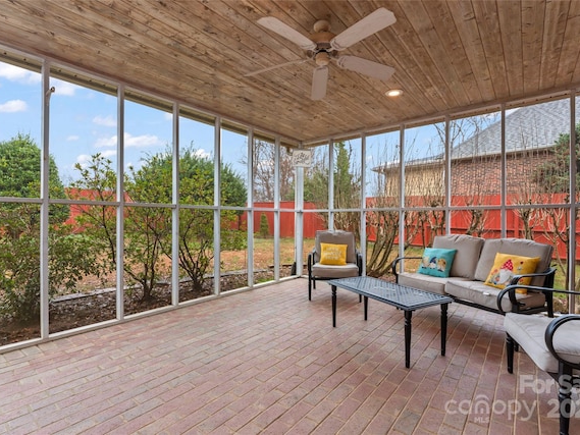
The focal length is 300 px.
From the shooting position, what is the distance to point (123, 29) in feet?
8.71

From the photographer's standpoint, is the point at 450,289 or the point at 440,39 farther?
the point at 450,289

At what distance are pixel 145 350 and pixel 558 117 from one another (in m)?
5.57

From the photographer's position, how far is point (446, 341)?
10.0 ft

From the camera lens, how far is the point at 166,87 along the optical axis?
151 inches

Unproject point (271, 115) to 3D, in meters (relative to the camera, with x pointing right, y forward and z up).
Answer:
(-0.28, 4.77, 1.59)

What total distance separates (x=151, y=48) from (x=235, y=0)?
1.15 metres

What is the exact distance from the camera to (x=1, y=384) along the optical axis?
2.37 meters

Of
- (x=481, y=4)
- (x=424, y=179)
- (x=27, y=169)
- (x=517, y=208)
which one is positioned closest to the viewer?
(x=481, y=4)

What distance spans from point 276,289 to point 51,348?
304 centimetres

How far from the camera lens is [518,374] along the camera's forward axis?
241 centimetres

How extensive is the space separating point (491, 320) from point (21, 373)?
475 centimetres

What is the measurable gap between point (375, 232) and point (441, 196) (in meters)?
1.37

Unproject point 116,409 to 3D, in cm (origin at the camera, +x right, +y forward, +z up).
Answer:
(-115, 205, -127)

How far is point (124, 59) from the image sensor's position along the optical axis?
10.4 feet

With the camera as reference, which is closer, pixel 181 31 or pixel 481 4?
pixel 481 4

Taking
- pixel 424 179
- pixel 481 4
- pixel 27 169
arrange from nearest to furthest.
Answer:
pixel 481 4, pixel 27 169, pixel 424 179

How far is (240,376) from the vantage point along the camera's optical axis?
7.98ft

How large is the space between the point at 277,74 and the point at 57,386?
11.3ft

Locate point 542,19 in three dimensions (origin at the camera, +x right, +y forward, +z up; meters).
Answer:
(2.05, 2.40, 1.60)

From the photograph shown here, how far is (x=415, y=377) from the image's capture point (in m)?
2.38

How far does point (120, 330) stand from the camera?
346cm

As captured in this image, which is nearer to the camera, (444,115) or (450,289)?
(450,289)
